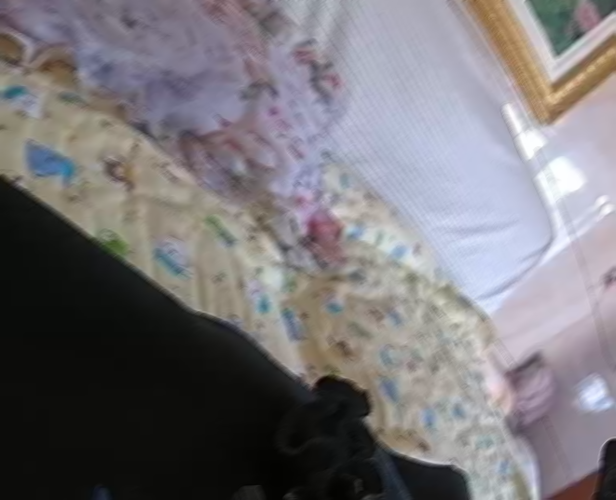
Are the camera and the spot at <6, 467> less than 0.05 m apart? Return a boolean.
false
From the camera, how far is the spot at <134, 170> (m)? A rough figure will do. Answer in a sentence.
The distance from the camera to the spot at <134, 170> is 0.34 m.
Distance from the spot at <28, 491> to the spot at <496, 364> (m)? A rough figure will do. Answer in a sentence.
In the real scene, the spot at <496, 364> and the spot at <28, 491> are separated by 1.76 m, point to point.
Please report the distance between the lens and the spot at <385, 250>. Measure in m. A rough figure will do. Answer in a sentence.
The range from the camera to the spot at <385, 250> is 0.81 m.
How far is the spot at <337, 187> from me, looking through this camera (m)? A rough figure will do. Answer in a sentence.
The spot at <337, 187> appears at a camera distance of 0.69 m.
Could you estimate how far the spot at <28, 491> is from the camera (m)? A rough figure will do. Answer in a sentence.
The spot at <28, 491> is at a depth of 0.11 m.
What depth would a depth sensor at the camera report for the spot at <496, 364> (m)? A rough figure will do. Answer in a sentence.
The camera's distance to the spot at <496, 364> comes out to 1.67 m.
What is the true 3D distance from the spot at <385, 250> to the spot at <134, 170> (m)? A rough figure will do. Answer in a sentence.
The vector from the spot at <385, 250> to the spot at <134, 170> has a length of 0.53 m.
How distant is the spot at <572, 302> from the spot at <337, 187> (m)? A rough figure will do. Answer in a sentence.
The 3D distance between the spot at <337, 187> and the spot at <572, 302> comes to 1.36 m.
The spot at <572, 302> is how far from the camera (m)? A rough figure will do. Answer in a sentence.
The distance between the lens and the spot at <572, 302> is 1.65 m.
